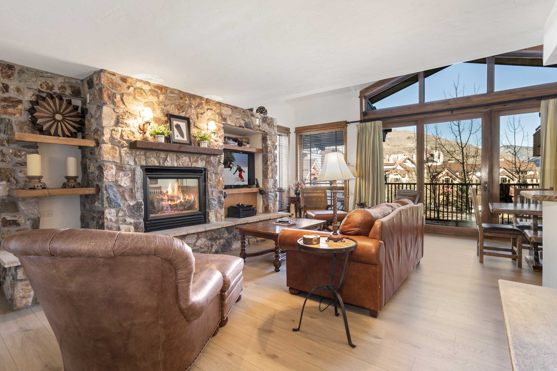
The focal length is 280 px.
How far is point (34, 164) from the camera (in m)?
2.791
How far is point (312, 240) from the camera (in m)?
2.168
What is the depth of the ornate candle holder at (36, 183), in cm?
281.1
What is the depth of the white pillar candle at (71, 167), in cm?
310.9
